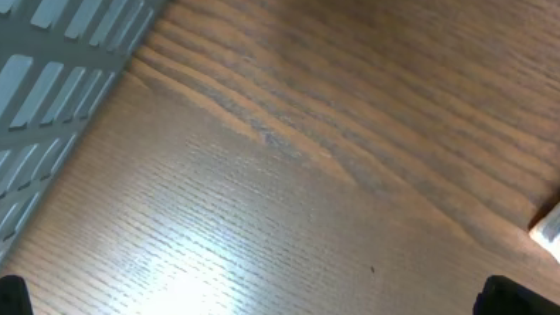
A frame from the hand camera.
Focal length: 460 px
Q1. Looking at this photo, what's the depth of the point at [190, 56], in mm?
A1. ~269 millimetres

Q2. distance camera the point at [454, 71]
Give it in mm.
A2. ~268 millimetres

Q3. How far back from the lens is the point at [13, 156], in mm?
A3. ~167 millimetres

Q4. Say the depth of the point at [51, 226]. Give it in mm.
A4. ~277 millimetres

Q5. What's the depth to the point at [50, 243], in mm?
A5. ~278 millimetres

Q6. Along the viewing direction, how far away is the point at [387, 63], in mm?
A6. ~268 millimetres

